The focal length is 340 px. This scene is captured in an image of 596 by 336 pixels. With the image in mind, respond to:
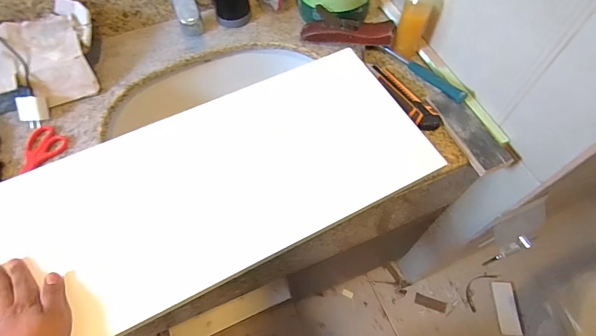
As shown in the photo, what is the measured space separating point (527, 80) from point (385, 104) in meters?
0.218

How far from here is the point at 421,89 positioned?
0.667 m

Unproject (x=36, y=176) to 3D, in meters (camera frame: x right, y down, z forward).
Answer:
(-0.438, 0.014, 0.579)

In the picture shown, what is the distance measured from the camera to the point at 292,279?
1263mm

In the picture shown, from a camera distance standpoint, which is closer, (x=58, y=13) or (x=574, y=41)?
(x=574, y=41)

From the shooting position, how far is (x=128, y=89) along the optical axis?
0.699 meters

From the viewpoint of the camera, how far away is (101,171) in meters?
0.620

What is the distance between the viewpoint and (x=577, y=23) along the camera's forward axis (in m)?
0.414

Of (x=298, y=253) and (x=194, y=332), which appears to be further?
(x=194, y=332)

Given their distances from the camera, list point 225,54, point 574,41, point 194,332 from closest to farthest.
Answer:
1. point 574,41
2. point 225,54
3. point 194,332

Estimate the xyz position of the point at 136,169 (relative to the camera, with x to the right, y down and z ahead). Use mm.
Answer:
(-302, 2, 643)

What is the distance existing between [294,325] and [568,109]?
3.538 feet

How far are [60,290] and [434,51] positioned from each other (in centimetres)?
75.3

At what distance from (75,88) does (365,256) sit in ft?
3.654

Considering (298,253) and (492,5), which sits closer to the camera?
(492,5)

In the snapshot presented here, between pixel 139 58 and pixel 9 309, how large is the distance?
51.2 cm

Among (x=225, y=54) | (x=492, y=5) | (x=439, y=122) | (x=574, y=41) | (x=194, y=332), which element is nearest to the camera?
(x=574, y=41)

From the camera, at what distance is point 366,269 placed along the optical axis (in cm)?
135.9

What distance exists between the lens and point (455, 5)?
0.607 meters

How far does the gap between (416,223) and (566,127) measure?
2.905 feet

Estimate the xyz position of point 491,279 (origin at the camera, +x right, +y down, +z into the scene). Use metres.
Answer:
(0.757, 0.435, 1.332)

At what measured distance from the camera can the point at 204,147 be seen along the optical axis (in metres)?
0.677

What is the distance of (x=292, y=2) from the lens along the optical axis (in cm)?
81.8
